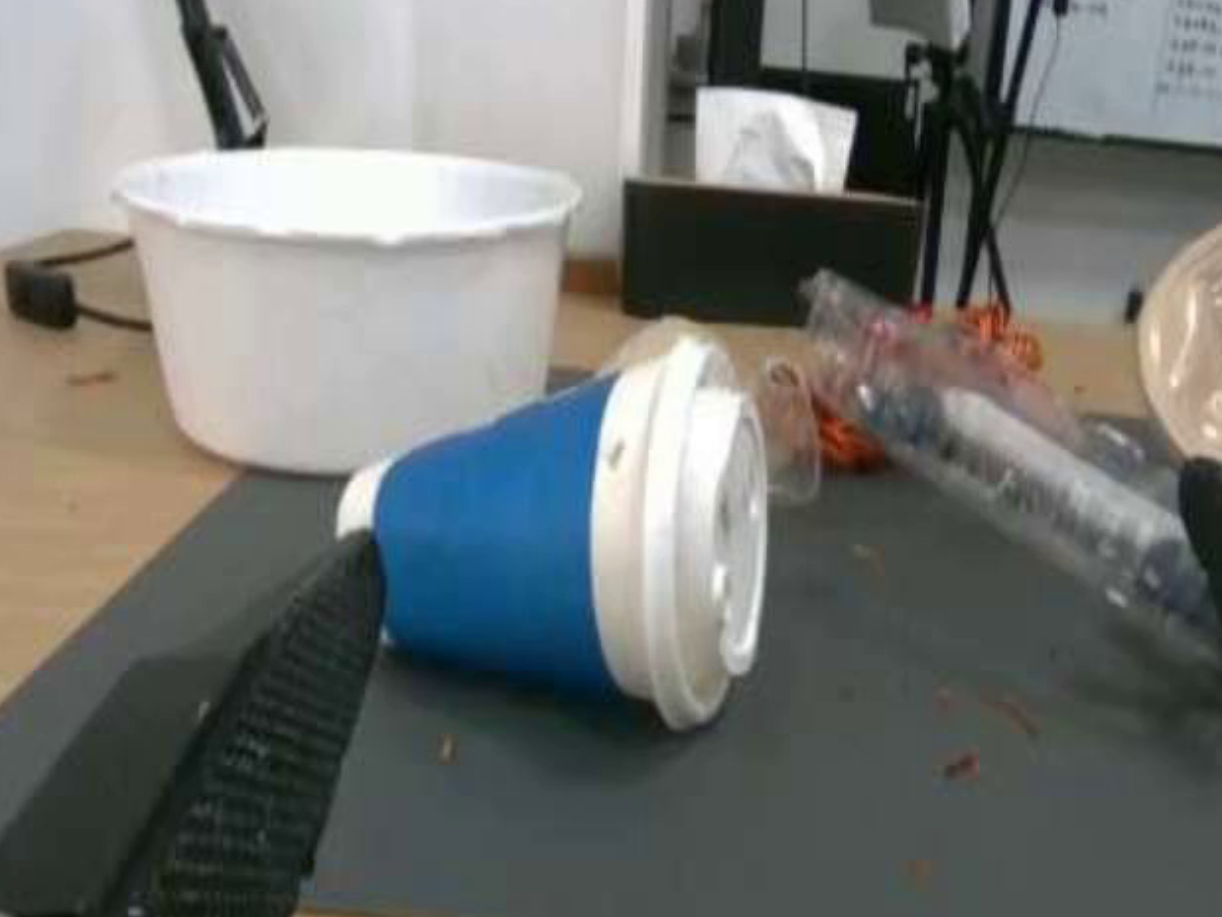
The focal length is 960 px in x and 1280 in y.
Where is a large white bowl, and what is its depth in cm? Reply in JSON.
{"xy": [351, 302], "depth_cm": 40.2}
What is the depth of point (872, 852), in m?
0.255
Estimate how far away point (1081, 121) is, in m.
2.531
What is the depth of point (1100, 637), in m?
0.359
